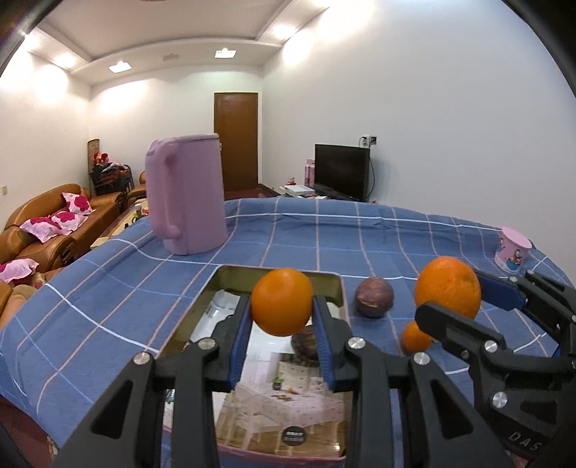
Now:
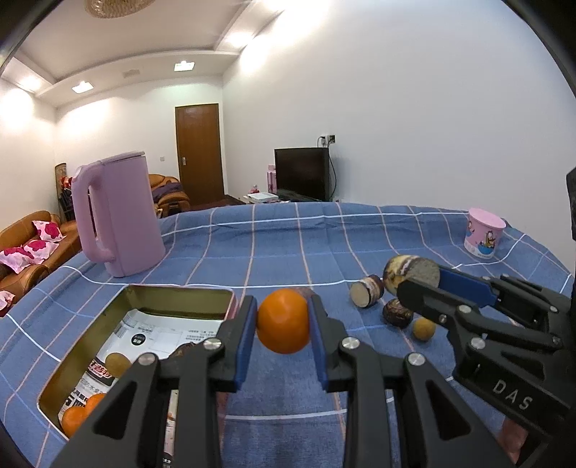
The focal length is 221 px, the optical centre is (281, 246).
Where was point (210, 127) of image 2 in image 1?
[248, 116]
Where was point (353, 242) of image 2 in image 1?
[404, 245]
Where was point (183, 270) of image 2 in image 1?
[252, 254]
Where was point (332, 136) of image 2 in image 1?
[374, 137]
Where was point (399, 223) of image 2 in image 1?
[443, 232]
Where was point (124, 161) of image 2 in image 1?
[201, 141]
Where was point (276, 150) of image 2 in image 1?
[317, 145]
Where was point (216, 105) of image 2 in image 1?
[256, 95]
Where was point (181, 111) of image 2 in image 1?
[220, 97]
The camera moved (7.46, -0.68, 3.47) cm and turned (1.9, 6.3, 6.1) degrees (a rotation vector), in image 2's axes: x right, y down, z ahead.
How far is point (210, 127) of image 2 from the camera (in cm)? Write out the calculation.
In image 1: (248, 116)
Lens distortion: too large to triangulate
Depth ≈ 374.5 cm
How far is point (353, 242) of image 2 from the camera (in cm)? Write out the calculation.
In image 1: (404, 245)
Lens distortion: too large to triangulate
Depth ≈ 40.6 cm
